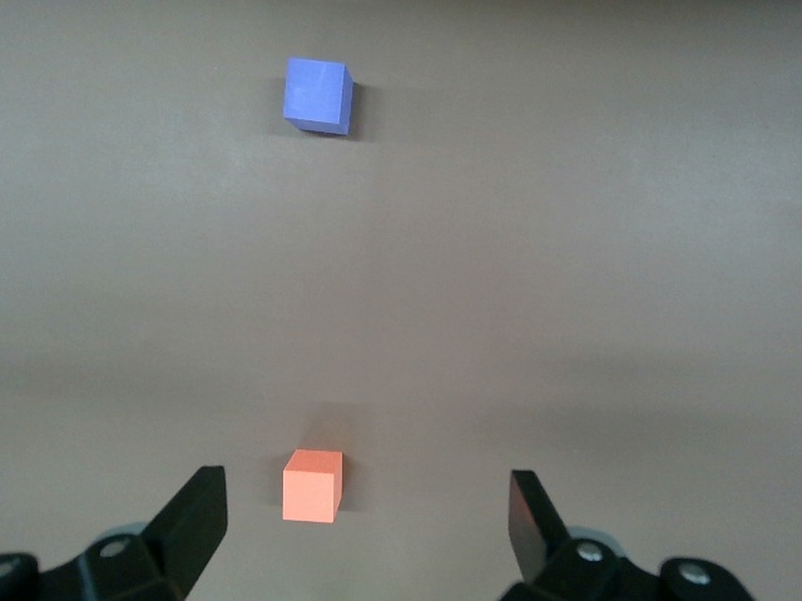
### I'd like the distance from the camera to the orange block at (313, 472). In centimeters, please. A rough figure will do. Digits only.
57

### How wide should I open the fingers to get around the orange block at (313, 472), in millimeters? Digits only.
67

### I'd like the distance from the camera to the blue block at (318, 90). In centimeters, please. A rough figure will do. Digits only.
50

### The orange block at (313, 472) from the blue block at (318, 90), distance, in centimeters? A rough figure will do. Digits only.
42

